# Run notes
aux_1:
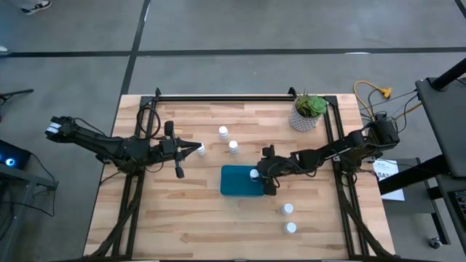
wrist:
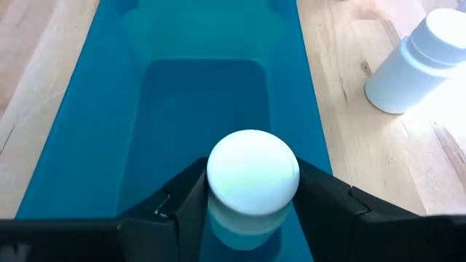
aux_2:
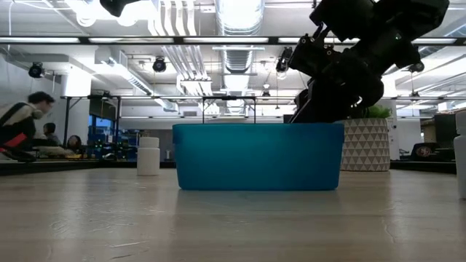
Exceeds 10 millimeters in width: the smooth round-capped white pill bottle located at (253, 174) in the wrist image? yep
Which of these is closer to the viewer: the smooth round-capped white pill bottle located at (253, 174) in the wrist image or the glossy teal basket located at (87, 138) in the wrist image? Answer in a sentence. That's the smooth round-capped white pill bottle.
